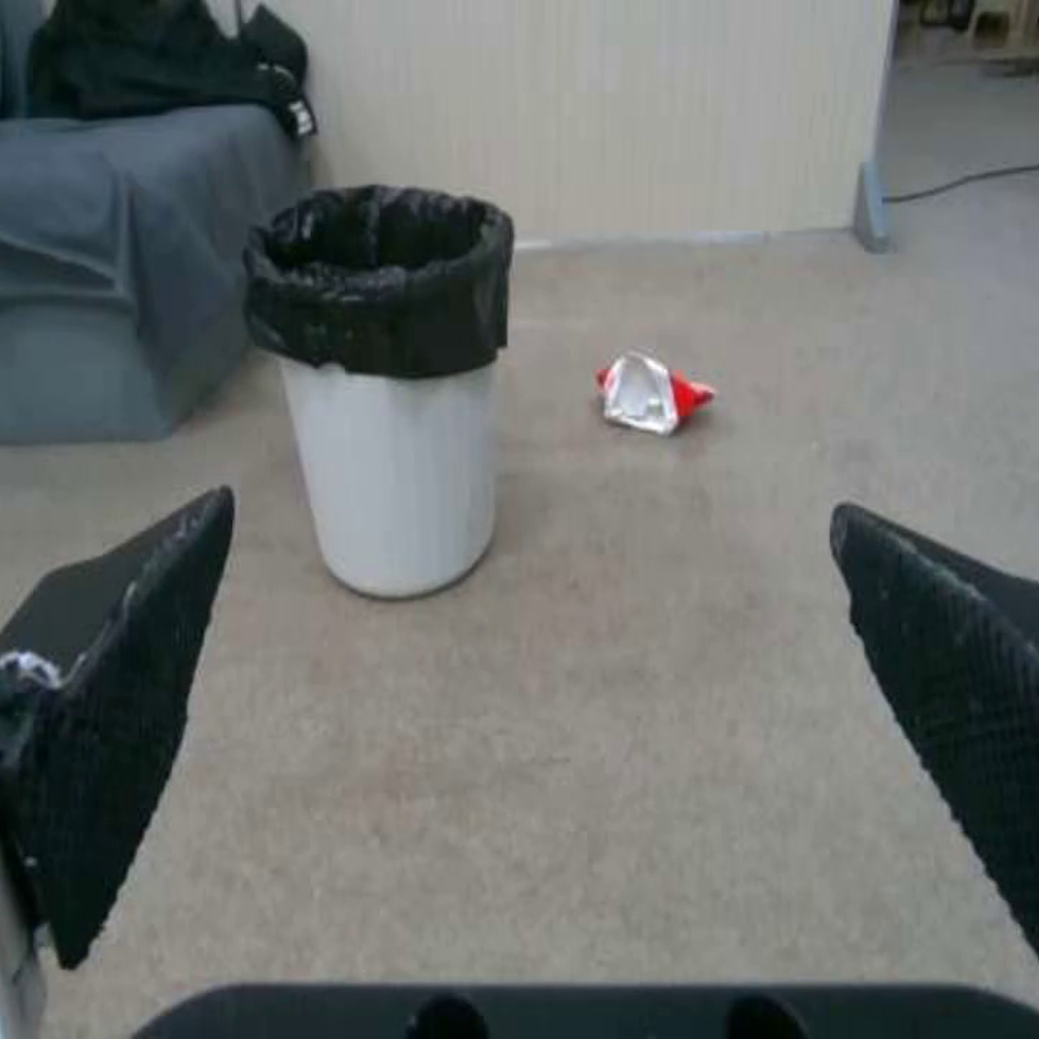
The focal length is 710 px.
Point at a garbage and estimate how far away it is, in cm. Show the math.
Pixel: (644, 394)
Edge pixels: (597, 373), (687, 418)
Apparent size = √((687 − 597)² + (418 − 373)²) = 101 px
True size ≈ 12.7 cm
Depth = focal length × true size ÷ apparent size = 710 × 12.7 ÷ 101 = 89.3 cm
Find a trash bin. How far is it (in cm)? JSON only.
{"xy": [374, 283], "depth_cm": 57.2}
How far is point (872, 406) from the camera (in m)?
0.931
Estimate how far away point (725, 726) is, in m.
0.565
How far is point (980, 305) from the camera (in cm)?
114.7
